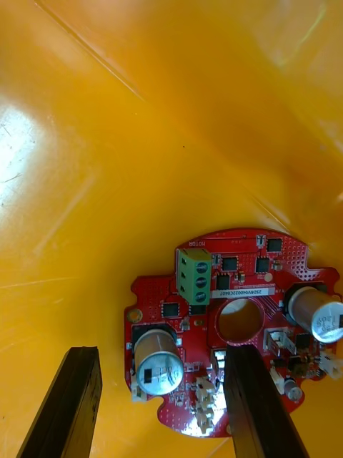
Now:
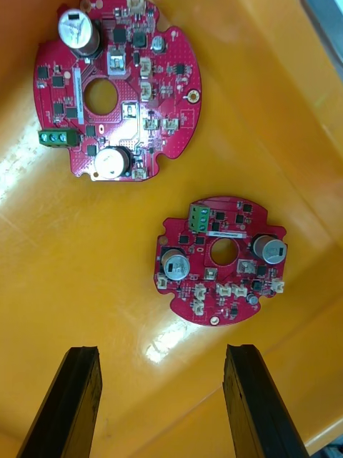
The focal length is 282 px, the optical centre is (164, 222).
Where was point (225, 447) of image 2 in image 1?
out of view
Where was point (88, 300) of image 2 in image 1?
out of view
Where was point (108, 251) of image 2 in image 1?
out of view
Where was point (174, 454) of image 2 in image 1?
out of view
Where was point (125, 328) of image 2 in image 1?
out of view
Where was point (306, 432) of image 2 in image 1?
out of view
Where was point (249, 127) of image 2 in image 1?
[94, 56]
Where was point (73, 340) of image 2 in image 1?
out of view
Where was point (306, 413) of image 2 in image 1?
out of view
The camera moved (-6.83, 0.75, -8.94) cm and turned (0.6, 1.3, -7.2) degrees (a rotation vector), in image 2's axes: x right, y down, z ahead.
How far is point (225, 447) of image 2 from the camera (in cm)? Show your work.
Same point in image 1: out of view, so can't triangulate
Depth by eye ≈ 20.9 cm
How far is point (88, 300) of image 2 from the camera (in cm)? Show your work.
Same point in image 1: out of view, so can't triangulate
Depth by eye ≈ 19.8 cm
